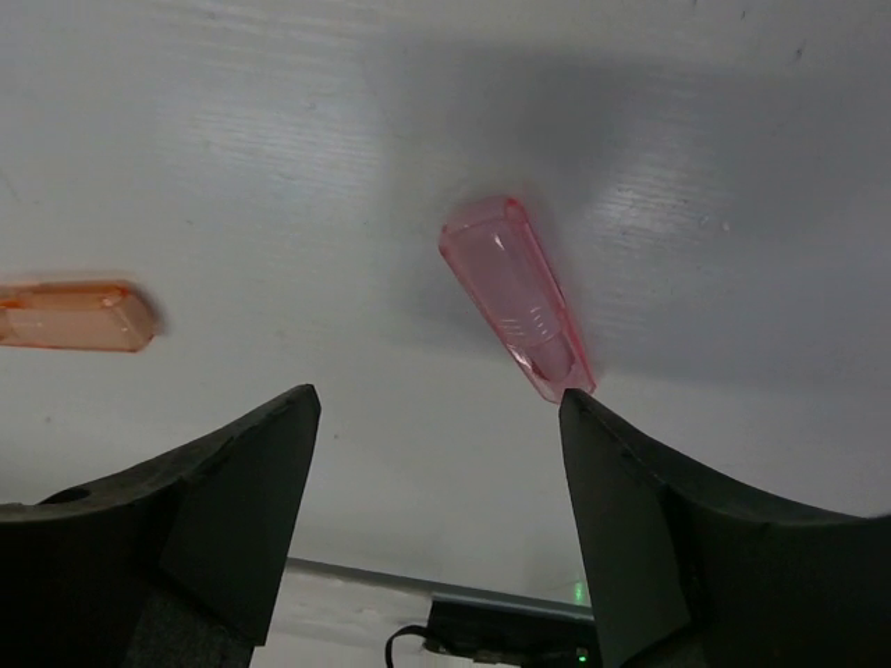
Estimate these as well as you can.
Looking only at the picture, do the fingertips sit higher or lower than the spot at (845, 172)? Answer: Lower
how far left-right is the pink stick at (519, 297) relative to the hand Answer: Right: 2.5 centimetres
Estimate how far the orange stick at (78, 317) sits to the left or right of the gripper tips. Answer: Left: 13.0 centimetres
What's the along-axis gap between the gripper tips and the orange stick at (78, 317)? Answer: 4.5 centimetres
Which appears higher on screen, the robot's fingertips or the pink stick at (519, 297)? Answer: The pink stick at (519, 297)
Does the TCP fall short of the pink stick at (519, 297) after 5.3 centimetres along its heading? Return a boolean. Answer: False
